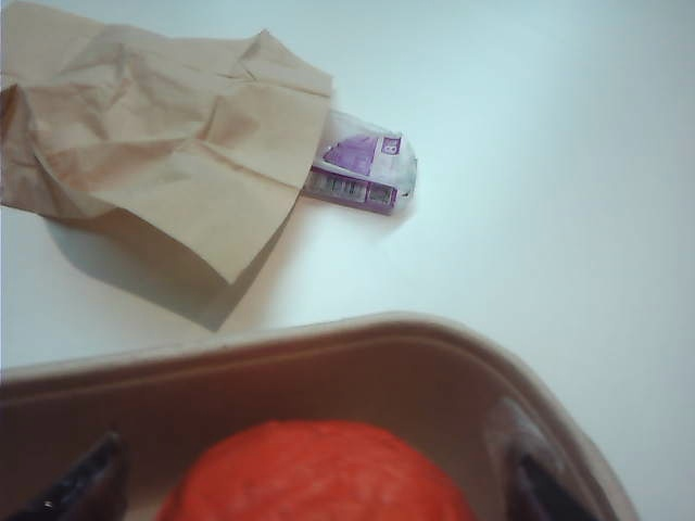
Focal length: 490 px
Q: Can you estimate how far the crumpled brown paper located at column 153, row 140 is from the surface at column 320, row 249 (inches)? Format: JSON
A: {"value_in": 3.3}
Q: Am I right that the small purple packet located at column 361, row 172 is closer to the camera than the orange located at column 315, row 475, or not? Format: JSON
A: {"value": false}
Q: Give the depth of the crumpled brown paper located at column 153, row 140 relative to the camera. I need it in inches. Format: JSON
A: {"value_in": 8.1}
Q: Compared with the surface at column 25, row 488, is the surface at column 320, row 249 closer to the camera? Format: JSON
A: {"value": false}
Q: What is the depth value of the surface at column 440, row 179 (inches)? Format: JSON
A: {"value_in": 10.7}
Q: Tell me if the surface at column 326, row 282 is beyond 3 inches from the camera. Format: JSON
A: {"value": true}
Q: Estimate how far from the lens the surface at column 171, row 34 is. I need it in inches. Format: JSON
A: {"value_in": 12.7}
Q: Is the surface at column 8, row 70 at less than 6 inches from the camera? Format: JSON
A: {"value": false}
